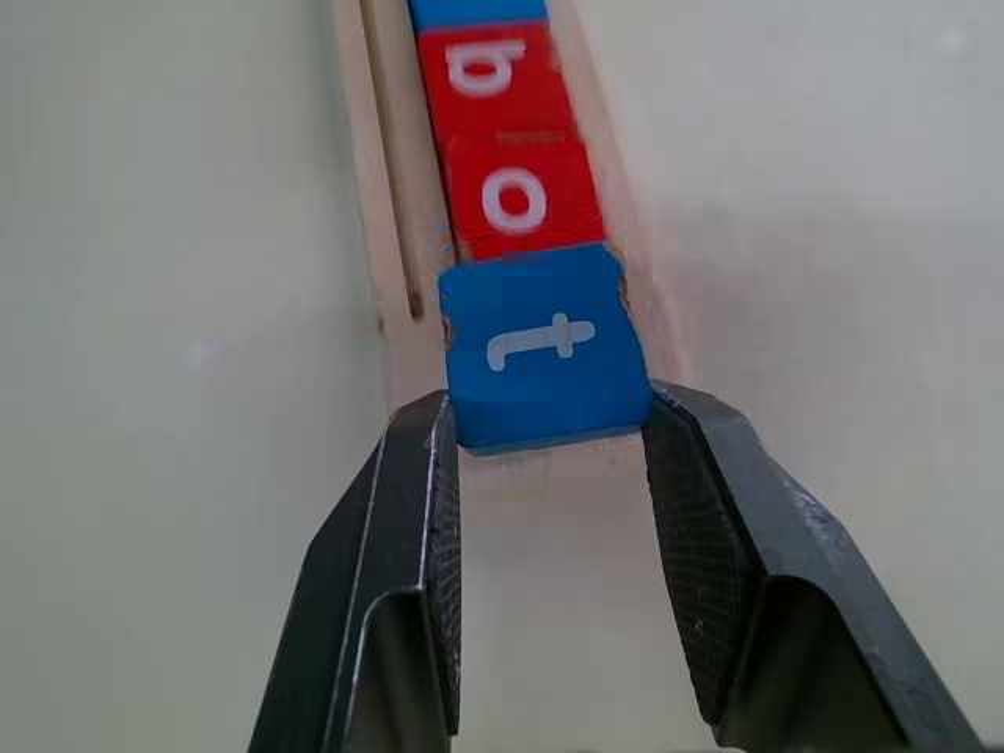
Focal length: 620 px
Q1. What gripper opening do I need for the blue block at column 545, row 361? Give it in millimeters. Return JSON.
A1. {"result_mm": 31}

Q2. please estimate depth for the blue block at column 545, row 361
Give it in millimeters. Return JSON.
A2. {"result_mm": 100}

